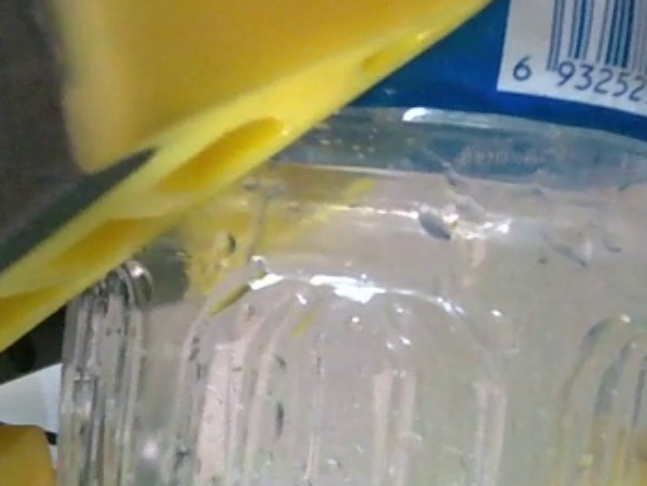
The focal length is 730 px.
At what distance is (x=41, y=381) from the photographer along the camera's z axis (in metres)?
0.36

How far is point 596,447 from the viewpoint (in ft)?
0.24

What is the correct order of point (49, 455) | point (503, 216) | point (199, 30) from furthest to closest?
point (49, 455) → point (503, 216) → point (199, 30)

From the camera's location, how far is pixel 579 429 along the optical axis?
0.240ft

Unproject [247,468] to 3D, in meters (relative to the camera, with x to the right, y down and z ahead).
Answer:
(-0.007, 0.022, 0.071)

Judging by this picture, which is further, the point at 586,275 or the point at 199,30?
the point at 586,275

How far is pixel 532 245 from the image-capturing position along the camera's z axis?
6.9 cm

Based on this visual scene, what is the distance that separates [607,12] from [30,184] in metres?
0.05

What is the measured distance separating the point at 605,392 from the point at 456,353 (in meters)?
0.02

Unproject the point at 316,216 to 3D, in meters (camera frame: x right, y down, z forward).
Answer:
(-0.001, -0.003, 0.069)

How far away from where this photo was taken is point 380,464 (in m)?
0.07

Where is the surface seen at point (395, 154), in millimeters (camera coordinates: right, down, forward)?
(7, -8, 66)

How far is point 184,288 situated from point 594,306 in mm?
40

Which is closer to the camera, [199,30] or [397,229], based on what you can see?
[199,30]

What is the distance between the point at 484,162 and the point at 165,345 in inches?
1.39

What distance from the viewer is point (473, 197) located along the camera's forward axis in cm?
6.7

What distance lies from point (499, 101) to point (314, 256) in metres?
0.02

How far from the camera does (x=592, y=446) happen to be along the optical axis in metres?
0.07

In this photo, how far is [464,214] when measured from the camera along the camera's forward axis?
0.07 metres

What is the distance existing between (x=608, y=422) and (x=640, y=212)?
0.070 feet

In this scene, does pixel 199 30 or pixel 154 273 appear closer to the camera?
pixel 199 30

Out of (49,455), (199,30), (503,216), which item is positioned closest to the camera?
(199,30)

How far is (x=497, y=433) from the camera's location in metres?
0.07
